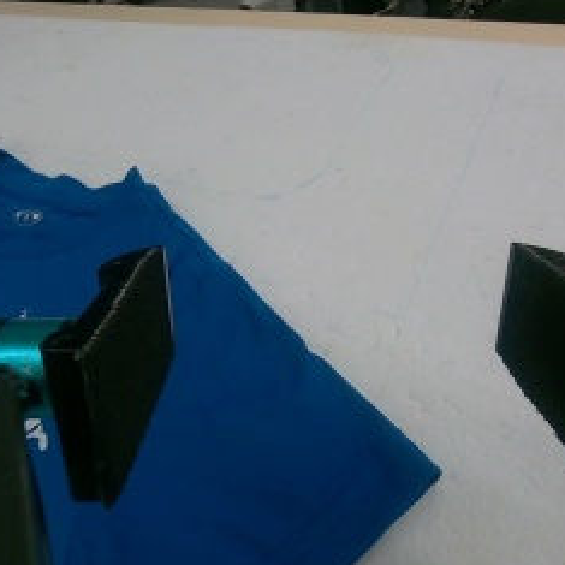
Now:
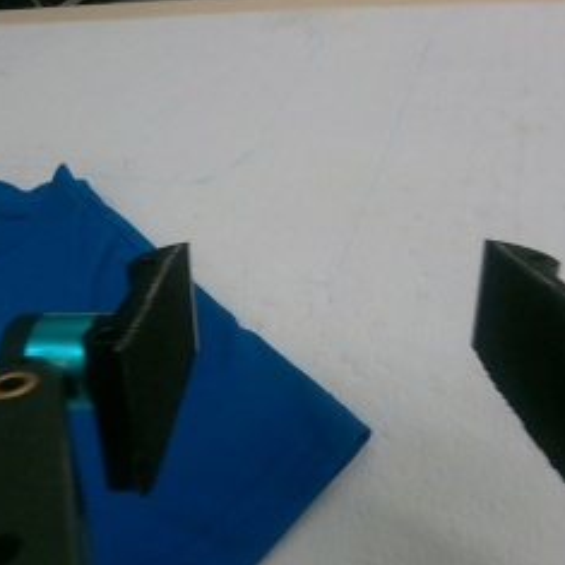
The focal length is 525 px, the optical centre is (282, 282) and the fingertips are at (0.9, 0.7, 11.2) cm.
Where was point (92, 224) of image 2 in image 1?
[161, 230]
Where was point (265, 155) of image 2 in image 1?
[334, 178]
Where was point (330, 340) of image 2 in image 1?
[398, 374]
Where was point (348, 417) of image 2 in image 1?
[418, 455]
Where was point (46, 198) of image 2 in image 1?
[115, 198]
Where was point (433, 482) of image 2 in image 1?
[501, 530]
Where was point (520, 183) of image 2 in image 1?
out of view
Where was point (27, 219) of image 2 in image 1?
[95, 218]
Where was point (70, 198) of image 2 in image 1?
[141, 201]
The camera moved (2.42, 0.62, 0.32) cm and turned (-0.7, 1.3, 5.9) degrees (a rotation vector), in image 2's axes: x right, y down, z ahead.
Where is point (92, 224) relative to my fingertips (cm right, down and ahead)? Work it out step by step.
In image 1: (161, 230)
Lens distortion: small
Corrected for the turn = (161, 230) rotated by (0.7, -1.3, -5.9) degrees = (143, 237)
Parallax in x = 143 - 92 = 51 px
Pixels from centre = 143 - 282 = -139 px
Depth = (focal length × move right - pixels from centre × move ahead) / parallax = (525 × 2.42 - (-139) × 0.32) / 51 = (1270.5 - (-44.48)) / 51 = 1314.98 / 51 = 25.8 cm
Right of the camera = (x - centre x) × depth / focal length = (92 - 282) × 25.8 / 525 = -9.3 cm
Down from the camera = (y - centre y) × depth / focal length = (224 - 282) × 25.8 / 525 = -2.9 cm
From the fingertips = (right, down, depth) - fingertips = (-9.3, -2.9, 25.8) - (0.9, 0.7, 11.2) = (-10.2, -3.6, 14.6) cm
Between the fingers? no
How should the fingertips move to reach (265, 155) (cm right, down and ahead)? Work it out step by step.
In image 1: (334, 178)
Lens distortion: small
Corrected for the turn = (334, 178) rotated by (0.7, -1.3, -5.9) degrees = (311, 167)
Parallax in x = 311 - 265 = 46 px
Pixels from centre = 311 - 282 = 29 px
Depth = (focal length × move right - pixels from centre × move ahead) / parallax = (525 × 2.42 - 29 × 0.32) / 46 = (1270.5 - 9.28) / 46 = 1261.22 / 46 = 27.4 cm
Right of the camera = (x - centre x) × depth / focal length = (265 - 282) × 27.4 / 525 = -0.9 cm
Down from the camera = (y - centre y) × depth / focal length = (155 - 282) × 27.4 / 525 = -6.6 cm
From the fingertips = (right, down, depth) - fingertips = (-0.9, -6.6, 27.4) - (0.9, 0.7, 11.2) = (-1.8, -7.3, 16.2) cm
Between the fingers? no
